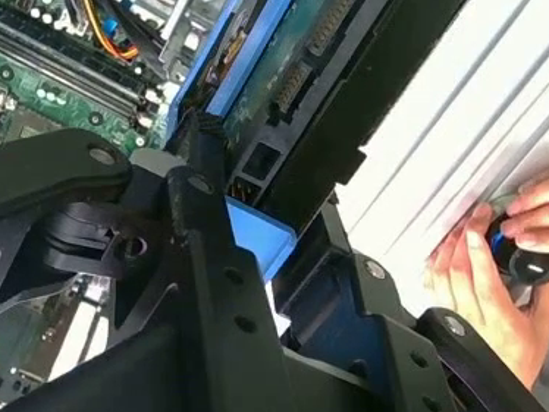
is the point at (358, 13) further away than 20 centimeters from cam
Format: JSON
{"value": false}
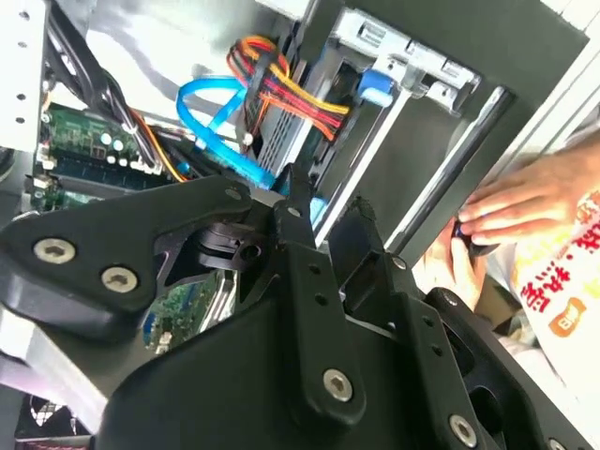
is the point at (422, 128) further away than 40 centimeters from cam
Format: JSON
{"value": false}
